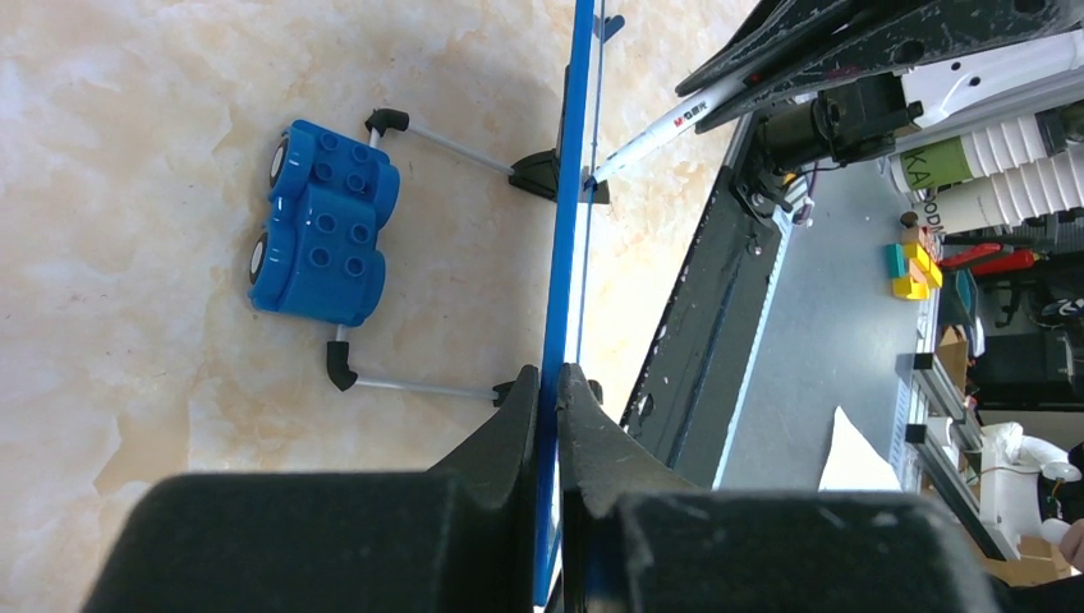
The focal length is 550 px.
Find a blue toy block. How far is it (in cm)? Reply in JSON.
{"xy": [317, 271], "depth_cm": 24.3}
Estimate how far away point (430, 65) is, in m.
0.340
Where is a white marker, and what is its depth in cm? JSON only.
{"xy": [706, 101], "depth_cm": 22.2}
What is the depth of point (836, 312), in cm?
68.3
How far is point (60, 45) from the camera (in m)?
0.225
